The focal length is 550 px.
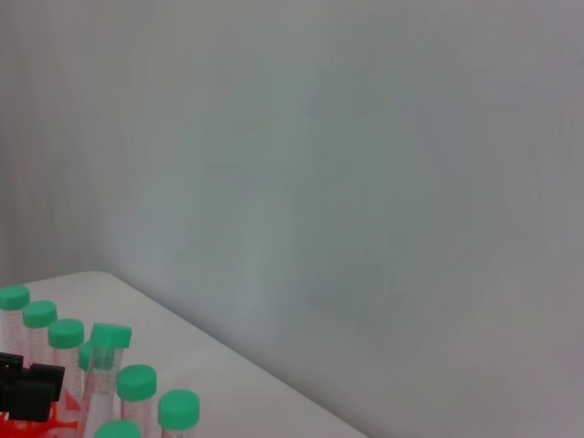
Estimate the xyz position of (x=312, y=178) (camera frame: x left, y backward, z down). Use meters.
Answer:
(-0.012, -0.454, -0.035)

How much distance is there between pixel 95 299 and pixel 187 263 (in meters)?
0.119

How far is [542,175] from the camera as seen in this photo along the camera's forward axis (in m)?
0.335

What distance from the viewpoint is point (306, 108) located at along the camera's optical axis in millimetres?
447

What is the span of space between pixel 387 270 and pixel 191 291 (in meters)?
0.248

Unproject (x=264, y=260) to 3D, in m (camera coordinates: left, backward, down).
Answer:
(0.031, -0.506, 0.037)

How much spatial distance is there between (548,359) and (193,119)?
37.1 centimetres

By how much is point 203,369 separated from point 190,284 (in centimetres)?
10.7

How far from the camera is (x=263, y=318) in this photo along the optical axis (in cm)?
51.8

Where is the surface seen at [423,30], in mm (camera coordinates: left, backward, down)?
(-83, -370, -126)

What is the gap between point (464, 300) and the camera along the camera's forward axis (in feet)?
1.249

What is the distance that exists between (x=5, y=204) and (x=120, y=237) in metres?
0.321

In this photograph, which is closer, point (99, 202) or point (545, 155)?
point (545, 155)

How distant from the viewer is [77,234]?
0.730 m

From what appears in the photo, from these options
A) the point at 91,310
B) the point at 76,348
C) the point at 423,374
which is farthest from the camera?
the point at 91,310

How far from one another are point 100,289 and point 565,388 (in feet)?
1.608

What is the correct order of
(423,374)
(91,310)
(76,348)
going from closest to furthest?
(76,348)
(423,374)
(91,310)

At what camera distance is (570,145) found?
32.2cm

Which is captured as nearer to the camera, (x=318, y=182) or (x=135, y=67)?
(x=318, y=182)

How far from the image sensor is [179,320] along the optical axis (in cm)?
58.6

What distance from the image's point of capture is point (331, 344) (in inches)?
18.37

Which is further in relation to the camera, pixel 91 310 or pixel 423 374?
pixel 91 310

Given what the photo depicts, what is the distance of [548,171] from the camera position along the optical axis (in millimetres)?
332
